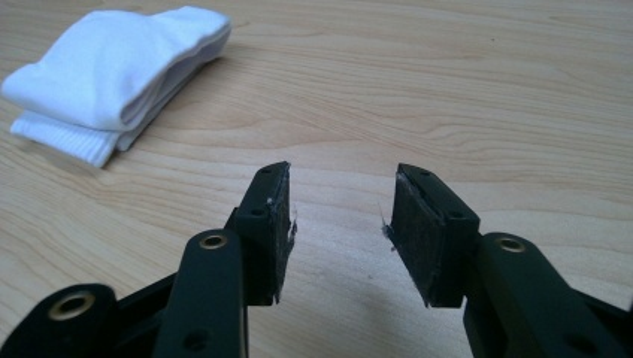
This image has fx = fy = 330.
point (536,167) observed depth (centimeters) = 15.6
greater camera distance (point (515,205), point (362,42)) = point (362,42)
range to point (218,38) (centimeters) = 20.8
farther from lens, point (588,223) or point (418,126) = point (418,126)
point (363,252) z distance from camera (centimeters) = 13.9
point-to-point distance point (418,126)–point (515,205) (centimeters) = 6.3
